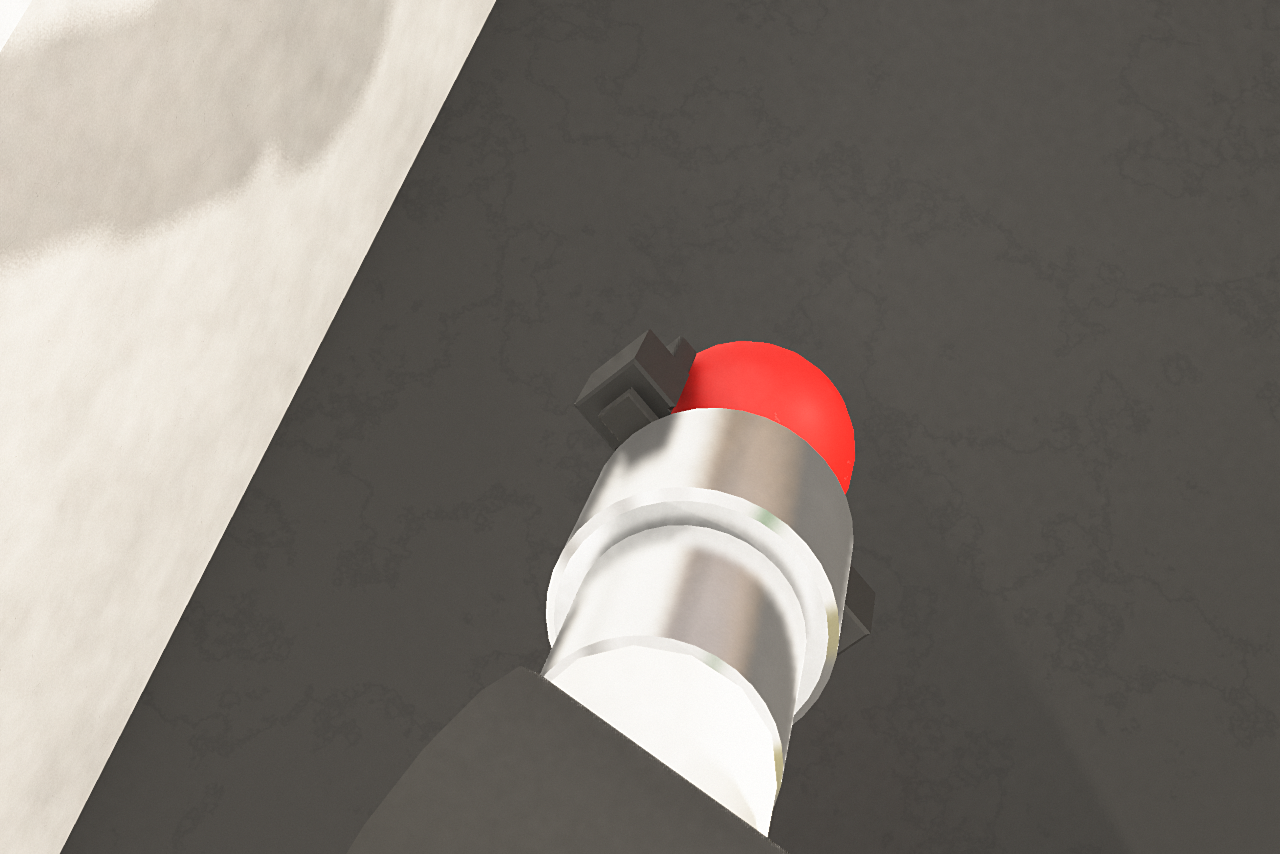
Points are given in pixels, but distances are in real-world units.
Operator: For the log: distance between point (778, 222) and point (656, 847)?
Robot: 67.8 cm.
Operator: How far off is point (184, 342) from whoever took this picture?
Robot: 81.1 cm.
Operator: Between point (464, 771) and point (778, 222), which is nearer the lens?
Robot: Point (464, 771).
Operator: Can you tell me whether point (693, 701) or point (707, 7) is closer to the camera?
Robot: Point (693, 701).
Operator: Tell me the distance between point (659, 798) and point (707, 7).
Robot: 75.0 cm.
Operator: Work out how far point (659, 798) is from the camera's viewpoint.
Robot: 35.2 cm.
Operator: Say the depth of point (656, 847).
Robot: 34.2 cm.
